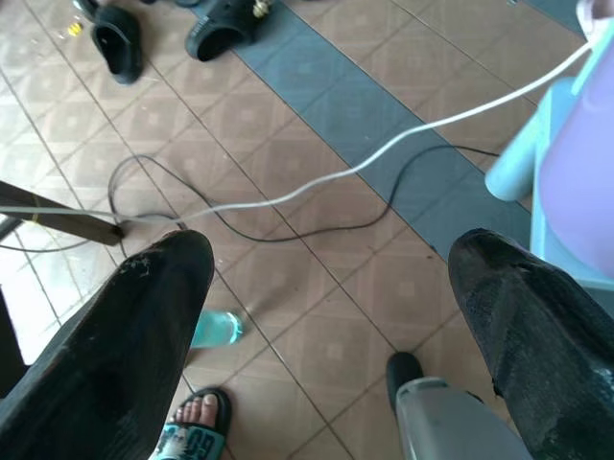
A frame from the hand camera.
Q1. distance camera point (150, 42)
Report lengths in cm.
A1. Looking through the camera, point (150, 42) is about 107.8 centimetres away.

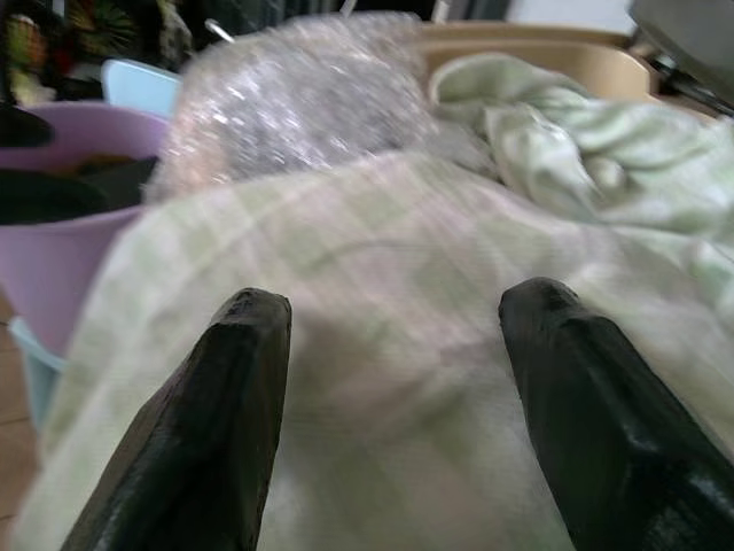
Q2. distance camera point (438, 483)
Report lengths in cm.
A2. Looking through the camera, point (438, 483) is about 8.8 centimetres away.

